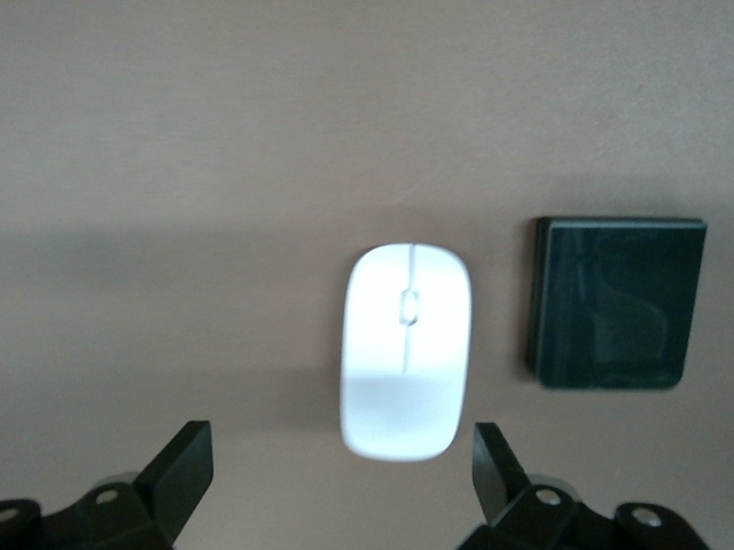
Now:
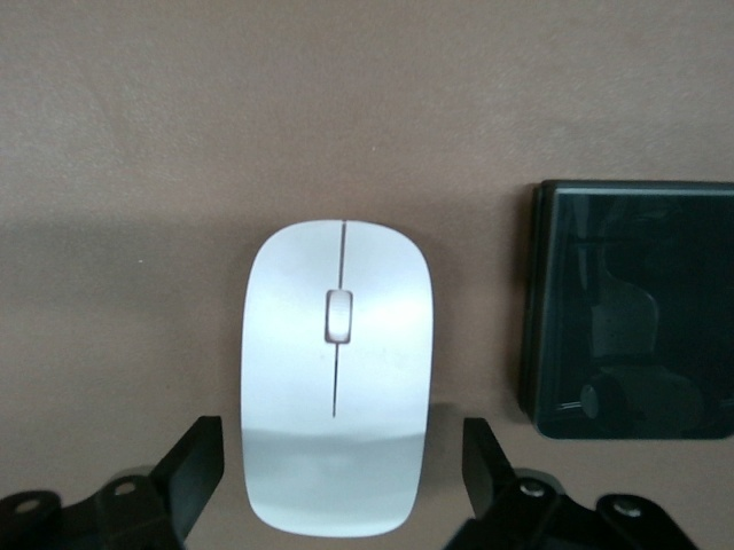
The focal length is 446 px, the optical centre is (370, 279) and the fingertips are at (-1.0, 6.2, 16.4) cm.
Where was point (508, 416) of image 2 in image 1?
[519, 377]
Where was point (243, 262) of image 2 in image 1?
[341, 270]
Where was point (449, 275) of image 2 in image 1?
[478, 278]
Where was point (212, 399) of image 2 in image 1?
[312, 360]
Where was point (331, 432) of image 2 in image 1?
[401, 382]
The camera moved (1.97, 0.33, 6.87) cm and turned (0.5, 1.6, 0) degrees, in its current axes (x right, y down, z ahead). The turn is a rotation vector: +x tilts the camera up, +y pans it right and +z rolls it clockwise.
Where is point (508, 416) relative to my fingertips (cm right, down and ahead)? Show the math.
Same point in image 1: (519, 377)
Lens distortion: small
With the camera's turn undone = (519, 377) rotated by (-0.5, -1.6, 0) degrees = (506, 380)
Disparity in y = 380 − 416 = -36 px
Pixels from centre = 380 − 279 = 101 px
Depth = (focal length × move down − pixels from centre × move ahead) ÷ disparity = (446 × 0.33 − 101 × 6.87) ÷ (-36) = (147.18 − 693.87) ÷ (-36) = -546.69 ÷ (-36) = 15.2 cm
Right of the camera = (x − centre x) × depth ÷ focal length = (508 − 370) × 15.2 ÷ 446 = 4.7 cm
Down from the camera = (y − centre y) × depth ÷ focal length = (416 − 279) × 15.2 ÷ 446 = 4.7 cm
From the fingertips = (right, down, depth) − fingertips = (4.7, 4.7, 15.2) − (-1.0, 6.2, 16.4) = (5.7, -1.5, -1.2) cm
Between the fingers? no
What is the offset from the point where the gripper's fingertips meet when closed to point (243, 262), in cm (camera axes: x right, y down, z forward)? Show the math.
Same point in image 1: (341, 270)
Lens distortion: small
With the camera's turn undone = (341, 270) rotated by (-0.5, -1.6, 0) degrees = (328, 274)
Disparity in x = 328 − 243 = 85 px
Pixels from centre = 328 − 370 = -42 px
Depth = (focal length × move right − pixels from centre × move ahead) ÷ disparity = (446 × 1.97 − (-42) × 6.87) ÷ 85 = (878.62 − (-288.54)) ÷ 85 = 1167.16 ÷ 85 = 13.7 cm
Right of the camera = (x − centre x) × depth ÷ focal length = (243 − 370) × 13.7 ÷ 446 = -3.9 cm
Down from the camera = (y − centre y) × depth ÷ focal length = (262 − 279) × 13.7 ÷ 446 = -0.5 cm
From the fingertips = (right, down, depth) − fingertips = (-3.9, -0.5, 13.7) − (-1.0, 6.2, 16.4) = (-2.9, -6.7, -2.7) cm
Between the fingers? no
